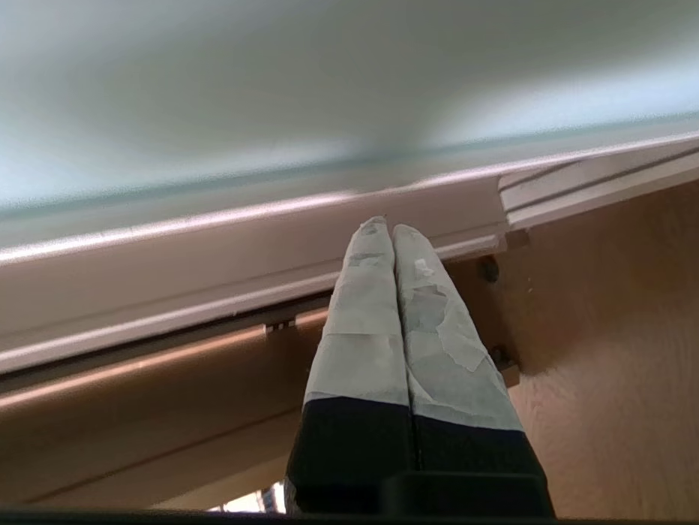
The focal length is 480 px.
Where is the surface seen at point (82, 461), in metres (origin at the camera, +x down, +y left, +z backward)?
(0.356, 0.477, -0.857)

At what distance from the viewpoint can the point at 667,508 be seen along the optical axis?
801 mm

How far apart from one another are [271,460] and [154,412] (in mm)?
358

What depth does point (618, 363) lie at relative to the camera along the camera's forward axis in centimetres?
81.9

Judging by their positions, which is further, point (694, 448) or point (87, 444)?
point (87, 444)

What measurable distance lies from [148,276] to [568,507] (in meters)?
0.942

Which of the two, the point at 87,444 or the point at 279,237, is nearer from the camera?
the point at 279,237

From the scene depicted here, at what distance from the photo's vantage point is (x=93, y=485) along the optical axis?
0.784 metres

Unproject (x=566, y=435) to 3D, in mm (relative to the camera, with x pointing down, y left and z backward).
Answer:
(345, -434, -960)

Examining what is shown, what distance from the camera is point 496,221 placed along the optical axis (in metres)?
0.872

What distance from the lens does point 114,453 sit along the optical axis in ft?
2.868

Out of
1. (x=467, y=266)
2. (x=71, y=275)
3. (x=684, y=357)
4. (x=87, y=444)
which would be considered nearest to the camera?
(x=71, y=275)

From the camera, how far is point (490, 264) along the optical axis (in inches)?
41.05

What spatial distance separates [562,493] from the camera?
1.002 metres

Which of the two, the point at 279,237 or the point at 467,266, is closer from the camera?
the point at 279,237

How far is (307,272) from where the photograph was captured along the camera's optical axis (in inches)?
28.48

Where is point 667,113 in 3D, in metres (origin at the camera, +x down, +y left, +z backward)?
(-0.056, -0.120, -0.182)

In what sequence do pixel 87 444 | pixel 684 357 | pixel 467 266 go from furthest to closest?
1. pixel 467 266
2. pixel 87 444
3. pixel 684 357

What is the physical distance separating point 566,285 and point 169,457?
0.771 meters

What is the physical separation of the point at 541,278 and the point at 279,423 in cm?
57.3

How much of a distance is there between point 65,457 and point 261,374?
1.434 ft

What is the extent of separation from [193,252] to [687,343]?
721 mm

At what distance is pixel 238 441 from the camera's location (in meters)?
0.869
